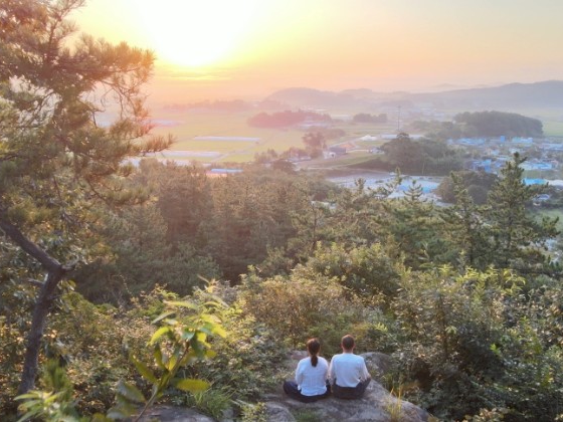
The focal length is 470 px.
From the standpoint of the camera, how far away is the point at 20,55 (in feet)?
17.4

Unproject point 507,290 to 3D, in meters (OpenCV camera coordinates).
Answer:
(4.23, 1.50, 8.85)

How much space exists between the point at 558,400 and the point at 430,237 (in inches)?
581

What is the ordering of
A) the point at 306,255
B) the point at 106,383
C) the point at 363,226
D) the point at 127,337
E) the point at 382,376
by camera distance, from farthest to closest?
the point at 363,226 → the point at 306,255 → the point at 382,376 → the point at 127,337 → the point at 106,383

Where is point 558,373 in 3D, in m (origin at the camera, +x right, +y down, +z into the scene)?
(3.43, 2.01, 5.84)

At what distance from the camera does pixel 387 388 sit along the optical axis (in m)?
7.17

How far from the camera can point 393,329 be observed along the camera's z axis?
8.90 m

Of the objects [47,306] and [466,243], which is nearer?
[47,306]

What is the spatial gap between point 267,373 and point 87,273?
15.9 meters

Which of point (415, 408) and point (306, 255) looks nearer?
point (415, 408)

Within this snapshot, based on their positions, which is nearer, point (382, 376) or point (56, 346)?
point (56, 346)

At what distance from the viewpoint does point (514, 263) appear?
17830 millimetres

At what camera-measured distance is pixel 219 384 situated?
593 cm

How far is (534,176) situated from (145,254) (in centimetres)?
6207

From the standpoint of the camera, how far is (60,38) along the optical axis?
5.51 meters

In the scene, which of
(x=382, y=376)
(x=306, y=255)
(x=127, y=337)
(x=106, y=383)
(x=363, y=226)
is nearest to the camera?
(x=106, y=383)

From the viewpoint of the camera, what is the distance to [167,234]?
1126 inches

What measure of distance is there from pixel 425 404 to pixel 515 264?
1309cm

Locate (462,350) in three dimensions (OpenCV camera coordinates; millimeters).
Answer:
(2746, 2107, 7148)

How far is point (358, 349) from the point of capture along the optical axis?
857cm

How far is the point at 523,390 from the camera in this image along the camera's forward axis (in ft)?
19.3

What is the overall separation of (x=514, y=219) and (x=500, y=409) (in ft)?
48.2

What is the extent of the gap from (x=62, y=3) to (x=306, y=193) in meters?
22.1
